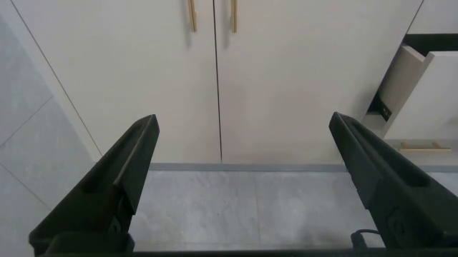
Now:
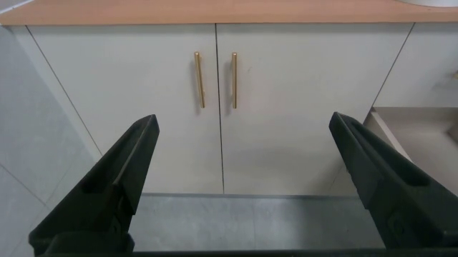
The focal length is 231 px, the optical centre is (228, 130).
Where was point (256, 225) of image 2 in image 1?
[259, 199]
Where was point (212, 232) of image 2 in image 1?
[208, 207]
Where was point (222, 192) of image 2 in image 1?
[220, 161]
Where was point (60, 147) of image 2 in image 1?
[17, 88]
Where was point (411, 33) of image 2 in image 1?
out of view
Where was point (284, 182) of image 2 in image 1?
[291, 145]
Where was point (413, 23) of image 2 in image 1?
out of view
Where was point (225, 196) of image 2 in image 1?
[223, 168]
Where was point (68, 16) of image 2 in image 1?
out of view
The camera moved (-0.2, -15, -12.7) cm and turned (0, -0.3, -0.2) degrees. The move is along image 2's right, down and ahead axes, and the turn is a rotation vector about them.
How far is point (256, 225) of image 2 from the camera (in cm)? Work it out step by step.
Same point in image 1: (259, 199)
Lens distortion: small
Without the rotation = (259, 199) rotated by (0, 0.3, 0.2) degrees = (260, 199)
Disparity in y = 199 - 225 = -26 px
Pixels from centre = 199 - 130 = 69 px
Depth = (focal length * move down - pixels from centre * move ahead) / disparity = (231 * (-15) - 69 * (-12.7)) / (-26) = (-3465 - (-876.3)) / (-26) = -2588.7 / (-26) = 99.6 cm
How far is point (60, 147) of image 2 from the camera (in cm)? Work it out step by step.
Same point in image 1: (17, 88)
Lens distortion: too large to triangulate
Depth ~ 65.9 cm
